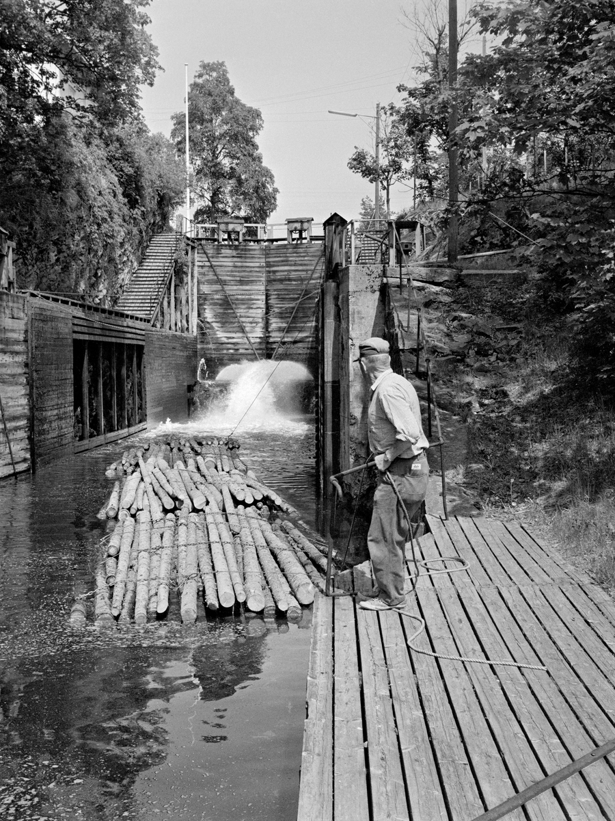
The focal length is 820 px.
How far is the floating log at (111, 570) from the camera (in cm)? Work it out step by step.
Opposite edges: (111, 556), (111, 587)
Real span ≈ 35.8 cm
Span in pixels = 587 − 556 = 31 px
Distance = focal length × real span ÷ span in pixels = 820 × 35.8 ÷ 31 = 947.0 cm
